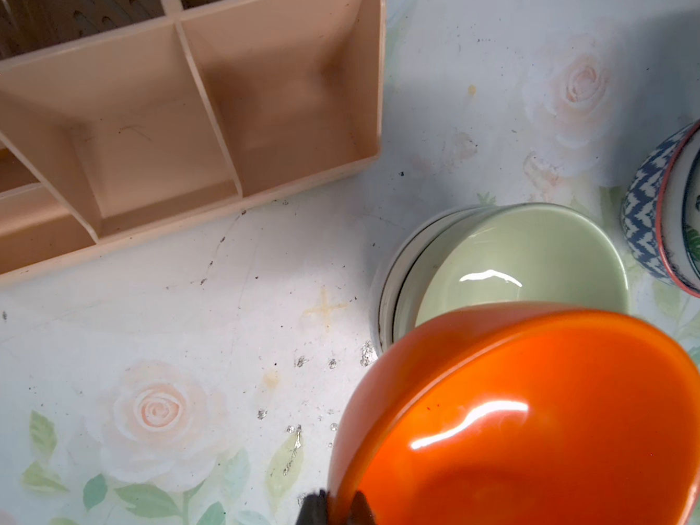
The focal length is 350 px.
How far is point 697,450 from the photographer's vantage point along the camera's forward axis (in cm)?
10.1

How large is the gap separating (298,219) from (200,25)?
0.119 meters

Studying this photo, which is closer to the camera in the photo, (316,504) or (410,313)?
(316,504)

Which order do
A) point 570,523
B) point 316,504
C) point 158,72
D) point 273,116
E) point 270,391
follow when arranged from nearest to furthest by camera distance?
1. point 316,504
2. point 570,523
3. point 158,72
4. point 273,116
5. point 270,391

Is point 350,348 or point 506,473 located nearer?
point 506,473

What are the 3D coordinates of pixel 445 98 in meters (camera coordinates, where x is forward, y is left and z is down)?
(0.257, -0.066, -0.106)

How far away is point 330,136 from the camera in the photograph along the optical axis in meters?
0.239

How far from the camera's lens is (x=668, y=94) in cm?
29.0

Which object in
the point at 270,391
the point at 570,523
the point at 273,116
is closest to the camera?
the point at 570,523

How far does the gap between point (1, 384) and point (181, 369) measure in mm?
114

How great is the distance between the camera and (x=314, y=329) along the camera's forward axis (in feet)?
0.837

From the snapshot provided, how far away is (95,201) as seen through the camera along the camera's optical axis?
0.194 meters

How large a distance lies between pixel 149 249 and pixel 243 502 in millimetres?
190

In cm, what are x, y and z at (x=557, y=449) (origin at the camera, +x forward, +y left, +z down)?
(12.6, -7.5, 6.4)

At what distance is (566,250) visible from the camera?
0.176 m

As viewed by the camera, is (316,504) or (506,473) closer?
(316,504)

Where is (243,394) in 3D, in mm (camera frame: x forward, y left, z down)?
(250, 79, 92)

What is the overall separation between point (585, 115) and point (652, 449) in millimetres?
245

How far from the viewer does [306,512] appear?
0.262ft

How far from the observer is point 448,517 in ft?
0.416

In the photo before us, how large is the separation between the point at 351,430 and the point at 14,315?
25.8 centimetres

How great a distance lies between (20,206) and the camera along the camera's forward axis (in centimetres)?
17.6

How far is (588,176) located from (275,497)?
1.106ft
